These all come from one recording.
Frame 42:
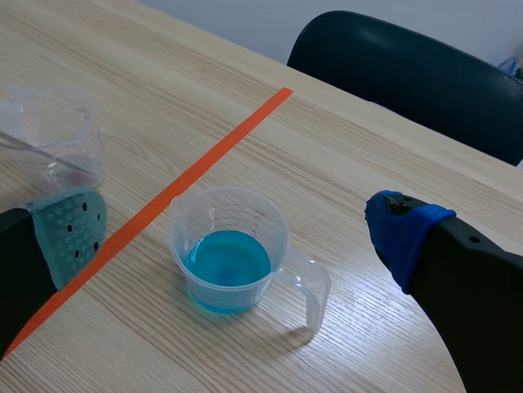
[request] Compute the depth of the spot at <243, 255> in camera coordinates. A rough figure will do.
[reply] about 314mm
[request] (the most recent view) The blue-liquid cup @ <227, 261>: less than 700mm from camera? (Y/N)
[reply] Y
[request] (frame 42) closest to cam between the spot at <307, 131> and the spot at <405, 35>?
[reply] the spot at <307, 131>
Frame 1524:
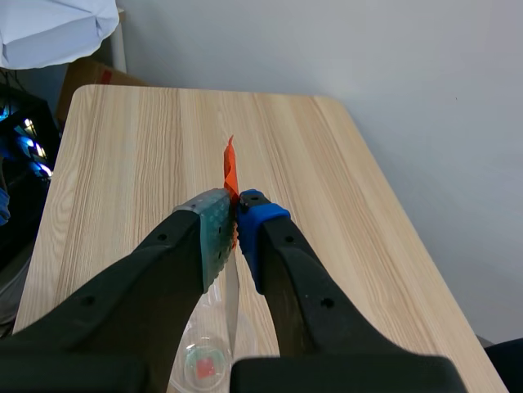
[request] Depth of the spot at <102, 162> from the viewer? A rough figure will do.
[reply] about 532mm
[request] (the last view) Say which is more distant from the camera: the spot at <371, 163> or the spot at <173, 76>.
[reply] the spot at <173, 76>
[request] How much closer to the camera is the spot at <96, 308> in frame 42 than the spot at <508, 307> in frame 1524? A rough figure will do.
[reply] 729mm
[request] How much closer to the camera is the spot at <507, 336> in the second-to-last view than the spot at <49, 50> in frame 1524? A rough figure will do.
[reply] 573mm
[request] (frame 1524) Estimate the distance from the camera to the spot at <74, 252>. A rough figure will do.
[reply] about 427mm
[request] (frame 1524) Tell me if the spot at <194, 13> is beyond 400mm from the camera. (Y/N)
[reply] Y
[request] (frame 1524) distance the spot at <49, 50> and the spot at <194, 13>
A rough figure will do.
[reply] about 349mm
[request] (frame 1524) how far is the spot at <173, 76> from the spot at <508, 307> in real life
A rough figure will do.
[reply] about 1277mm
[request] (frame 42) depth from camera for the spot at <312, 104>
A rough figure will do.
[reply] about 517mm
